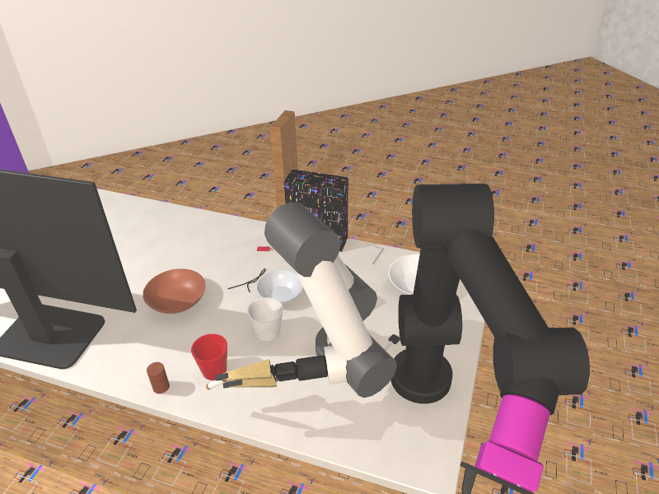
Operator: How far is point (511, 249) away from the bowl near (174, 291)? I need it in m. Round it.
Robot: Roughly 1.9 m.
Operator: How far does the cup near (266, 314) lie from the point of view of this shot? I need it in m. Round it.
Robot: Roughly 1.4 m.
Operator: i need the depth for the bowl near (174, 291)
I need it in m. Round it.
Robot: Roughly 1.5 m.
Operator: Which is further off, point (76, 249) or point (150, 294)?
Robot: Point (150, 294).
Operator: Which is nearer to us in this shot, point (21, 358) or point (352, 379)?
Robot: Point (352, 379).
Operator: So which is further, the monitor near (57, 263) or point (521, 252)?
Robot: Point (521, 252).
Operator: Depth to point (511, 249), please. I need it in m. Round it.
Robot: Roughly 2.8 m.
